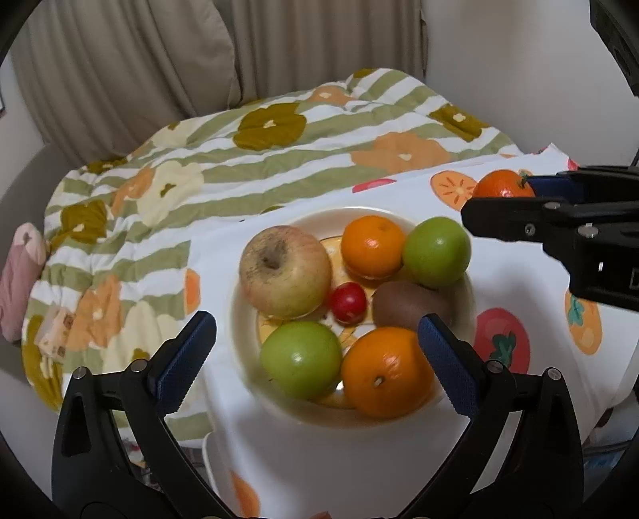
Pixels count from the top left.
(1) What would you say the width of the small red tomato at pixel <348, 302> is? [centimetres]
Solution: 3.0
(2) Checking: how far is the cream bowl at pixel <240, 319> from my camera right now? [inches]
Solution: 7.3
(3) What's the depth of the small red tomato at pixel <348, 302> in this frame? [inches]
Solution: 7.0
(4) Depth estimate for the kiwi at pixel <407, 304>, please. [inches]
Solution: 6.3
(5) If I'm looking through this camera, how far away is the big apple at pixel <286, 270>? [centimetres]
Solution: 16.3
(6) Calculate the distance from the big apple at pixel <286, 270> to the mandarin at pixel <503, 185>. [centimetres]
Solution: 13.9
